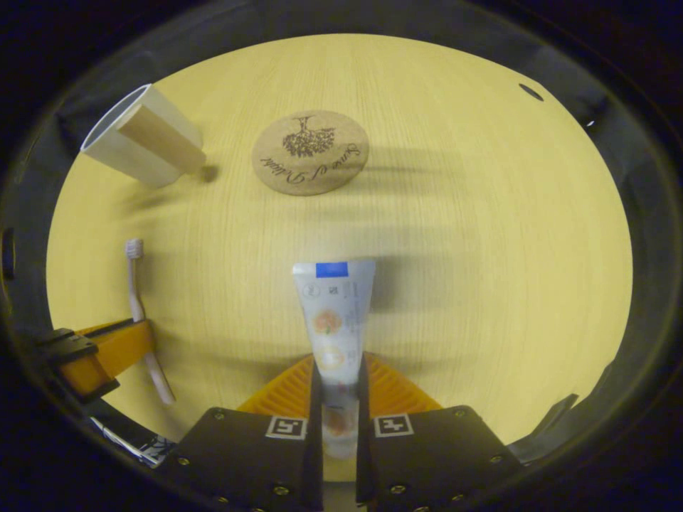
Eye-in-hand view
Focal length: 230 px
| point x=417, y=296 depth value | 0.153 metres |
| point x=174, y=258 range from camera | 0.158 metres |
| point x=393, y=297 distance from lens | 0.153 metres |
| point x=488, y=266 to point x=174, y=258 straight line | 0.250 metres |
| range to point x=322, y=193 | 0.165 metres |
| range to point x=435, y=173 | 0.166 metres |
| point x=459, y=129 distance to camera | 0.173 metres |
| straight-line distance point x=322, y=193 to point x=417, y=296 | 0.106 metres |
